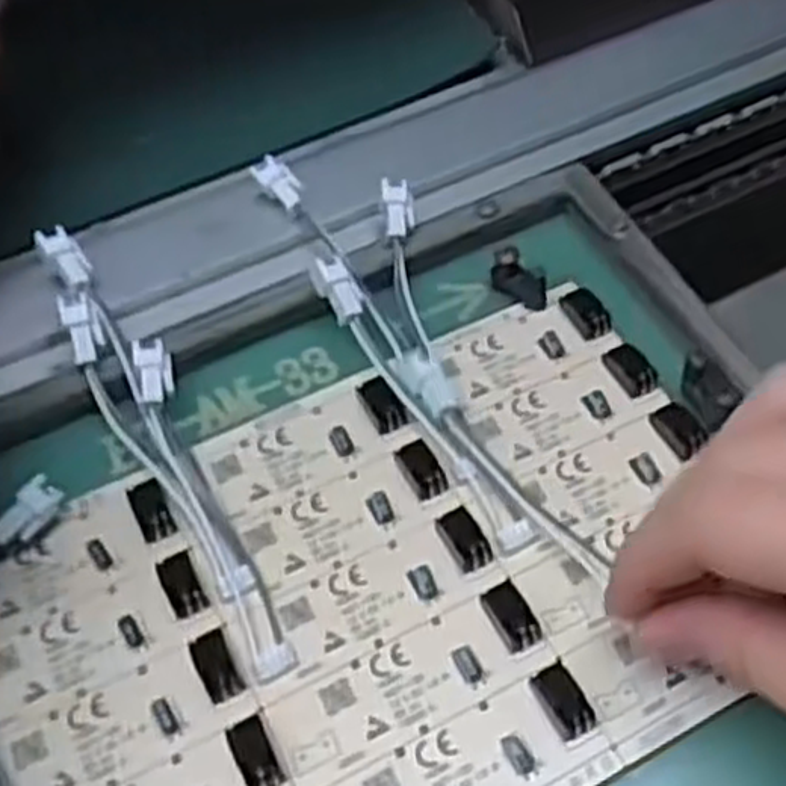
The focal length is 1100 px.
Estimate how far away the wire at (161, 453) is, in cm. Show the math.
Opposite edges: (55, 229), (287, 671)
Physical size: about 12.9 cm
Size in the image = sqrt((287 - 55)^2 + (671 - 229)^2) = 499 px
Depth = focal length * physical size / size in the image = 1100 * 12.9 / 499 = 28.4 cm
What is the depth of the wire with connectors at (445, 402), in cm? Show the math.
Opposite edges: (251, 168), (603, 584)
Physical size: about 15.0 cm
Size in the image = sqrt((603 - 251)^2 + (584 - 168)^2) = 545 px
Depth = focal length * physical size / size in the image = 1100 * 15.0 / 545 = 30.3 cm
